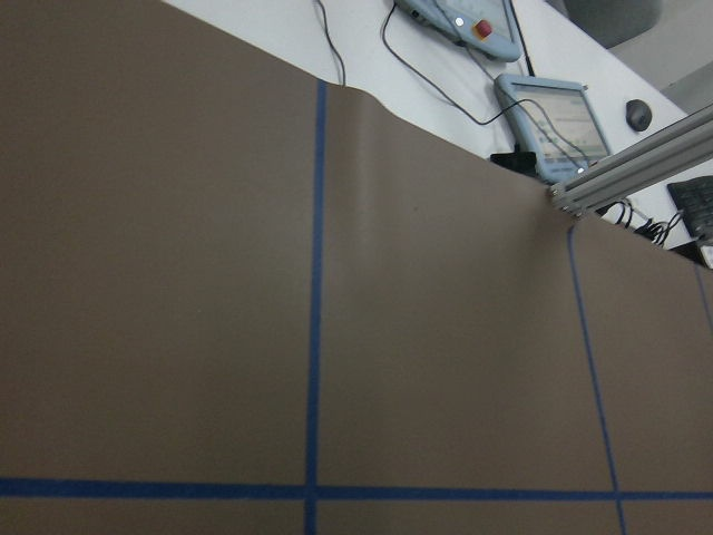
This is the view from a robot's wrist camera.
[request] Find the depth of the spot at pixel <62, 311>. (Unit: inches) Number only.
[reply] 13.5
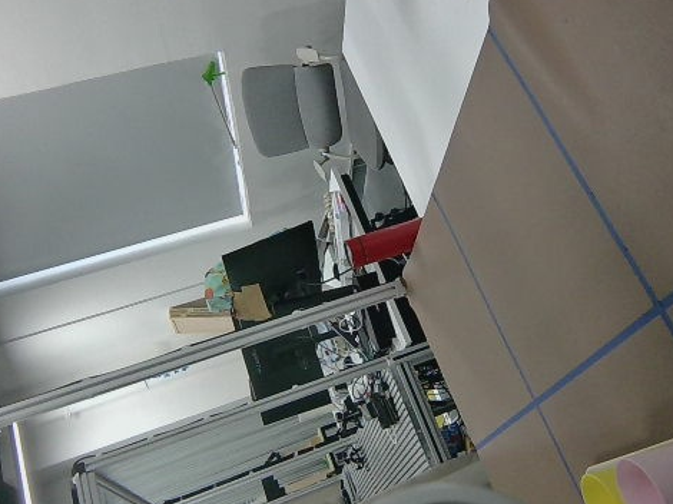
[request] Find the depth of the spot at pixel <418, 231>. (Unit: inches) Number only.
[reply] 51.5
